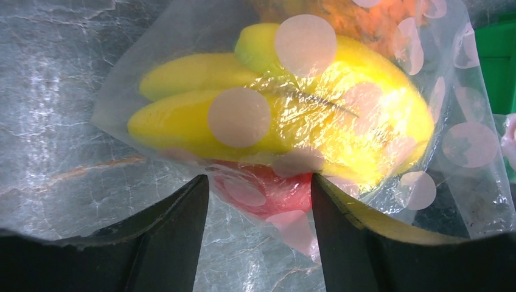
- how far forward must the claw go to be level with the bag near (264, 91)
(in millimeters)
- about 10 millimeters
